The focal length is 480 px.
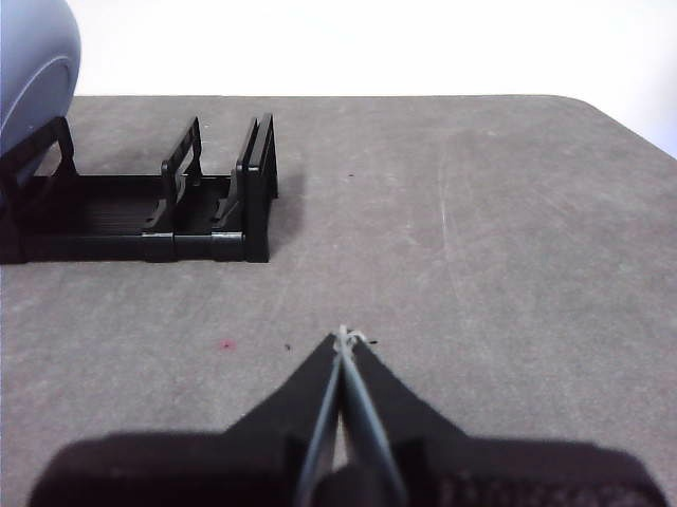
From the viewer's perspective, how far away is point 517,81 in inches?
28.40

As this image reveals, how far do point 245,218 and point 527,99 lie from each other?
55.1cm

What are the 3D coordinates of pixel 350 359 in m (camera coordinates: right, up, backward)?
(0.001, -0.025, -0.110)

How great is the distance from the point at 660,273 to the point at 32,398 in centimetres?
41.6

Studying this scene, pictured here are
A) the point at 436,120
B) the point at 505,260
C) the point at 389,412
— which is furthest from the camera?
the point at 436,120

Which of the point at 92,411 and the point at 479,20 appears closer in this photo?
the point at 92,411

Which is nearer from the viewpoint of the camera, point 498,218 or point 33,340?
point 33,340

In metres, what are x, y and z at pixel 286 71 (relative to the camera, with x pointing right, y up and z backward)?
(-0.088, 0.263, -0.693)

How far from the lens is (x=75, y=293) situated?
32.4 centimetres

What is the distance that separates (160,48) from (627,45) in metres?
0.671

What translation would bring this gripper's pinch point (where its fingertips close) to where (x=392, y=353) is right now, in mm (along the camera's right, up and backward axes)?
(26, -31, -162)

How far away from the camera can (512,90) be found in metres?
0.728

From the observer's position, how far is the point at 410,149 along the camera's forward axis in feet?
1.809

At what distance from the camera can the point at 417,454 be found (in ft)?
0.201

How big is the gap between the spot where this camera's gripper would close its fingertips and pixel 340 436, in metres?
0.130

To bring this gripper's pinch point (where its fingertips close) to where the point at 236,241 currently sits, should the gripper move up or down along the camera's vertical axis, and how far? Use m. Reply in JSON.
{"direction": "up", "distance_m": 0.038}

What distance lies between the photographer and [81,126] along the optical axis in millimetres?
588

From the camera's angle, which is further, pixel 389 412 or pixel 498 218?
pixel 498 218

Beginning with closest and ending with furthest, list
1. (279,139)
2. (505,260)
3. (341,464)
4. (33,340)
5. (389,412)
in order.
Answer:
1. (389,412)
2. (341,464)
3. (33,340)
4. (505,260)
5. (279,139)

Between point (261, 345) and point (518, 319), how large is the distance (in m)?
0.166

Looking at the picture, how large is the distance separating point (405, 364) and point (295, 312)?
81 mm

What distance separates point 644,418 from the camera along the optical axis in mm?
250

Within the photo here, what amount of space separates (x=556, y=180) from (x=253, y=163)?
321 millimetres

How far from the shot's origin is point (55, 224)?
0.386 m

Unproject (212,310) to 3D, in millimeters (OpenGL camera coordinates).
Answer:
(-89, -38, -313)

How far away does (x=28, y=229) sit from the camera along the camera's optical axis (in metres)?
0.357

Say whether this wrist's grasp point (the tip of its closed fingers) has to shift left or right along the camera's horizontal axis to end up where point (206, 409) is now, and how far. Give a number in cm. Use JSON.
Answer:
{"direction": "left", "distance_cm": 7.4}
